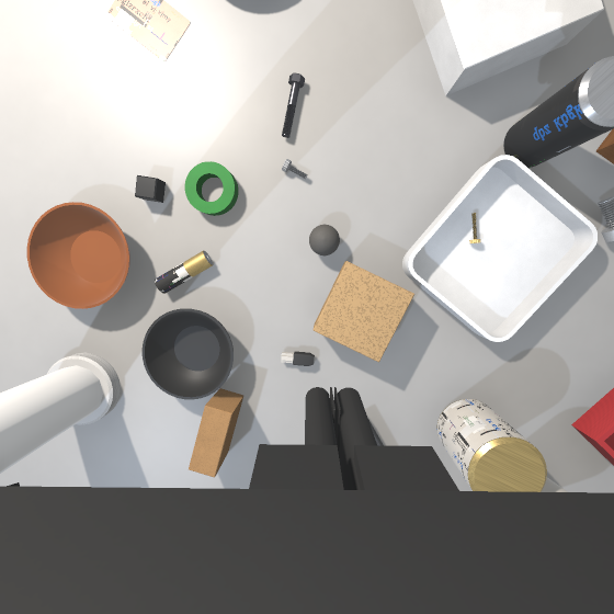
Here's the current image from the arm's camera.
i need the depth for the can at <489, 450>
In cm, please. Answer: Around 35.0 centimetres
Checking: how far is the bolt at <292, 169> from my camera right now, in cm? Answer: Around 42.8 centimetres
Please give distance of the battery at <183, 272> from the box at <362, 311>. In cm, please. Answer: Around 21.5 centimetres
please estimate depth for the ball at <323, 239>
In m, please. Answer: Around 0.409 metres
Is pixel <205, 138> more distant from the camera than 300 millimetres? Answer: Yes
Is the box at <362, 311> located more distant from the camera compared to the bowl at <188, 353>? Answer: No
